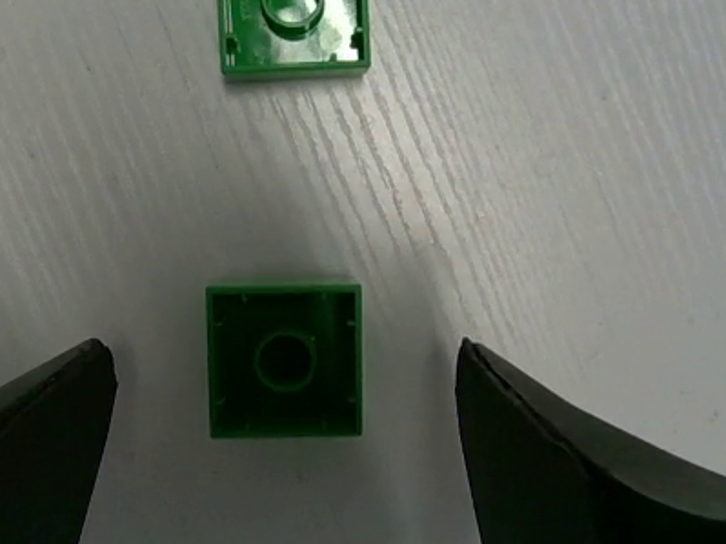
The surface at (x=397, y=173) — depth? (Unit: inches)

6.5 inches.

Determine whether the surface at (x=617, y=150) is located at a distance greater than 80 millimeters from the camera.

yep

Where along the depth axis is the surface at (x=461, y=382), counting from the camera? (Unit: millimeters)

Estimated at 145 millimeters.

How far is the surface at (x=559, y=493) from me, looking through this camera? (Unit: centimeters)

Estimated at 8.9 centimeters.

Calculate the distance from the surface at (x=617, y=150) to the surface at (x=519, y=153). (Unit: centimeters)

It's about 2.3 centimeters.

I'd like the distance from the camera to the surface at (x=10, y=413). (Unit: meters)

Estimated at 0.098 meters.

